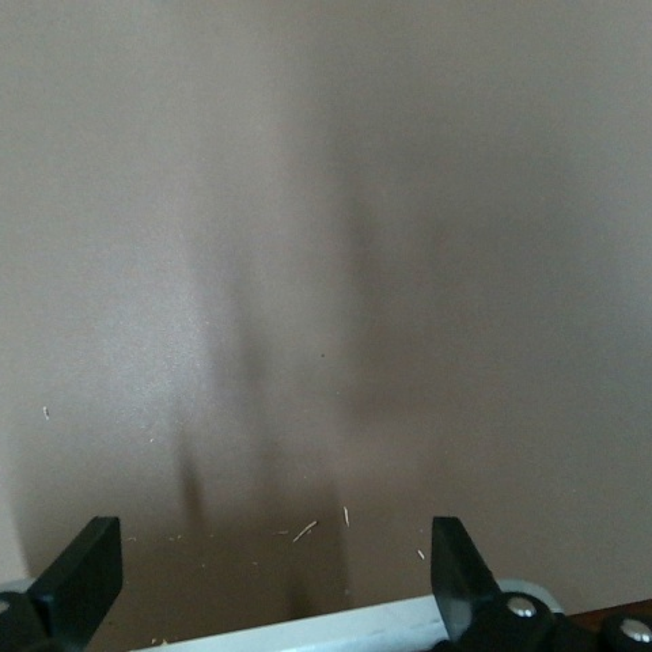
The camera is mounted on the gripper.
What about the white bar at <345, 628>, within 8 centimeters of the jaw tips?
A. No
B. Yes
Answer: B. Yes
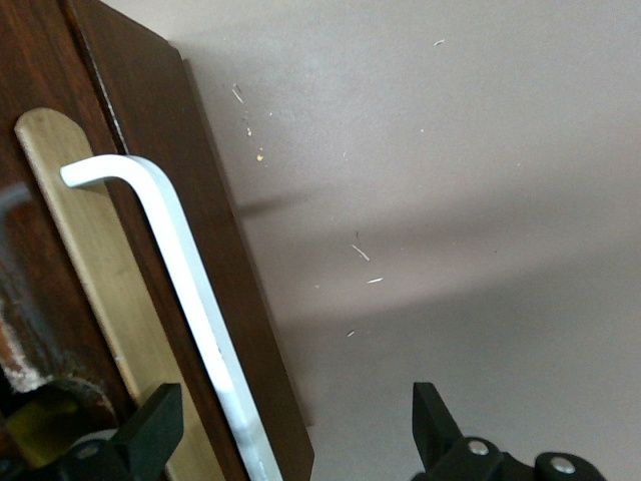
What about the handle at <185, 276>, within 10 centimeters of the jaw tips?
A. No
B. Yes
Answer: B. Yes
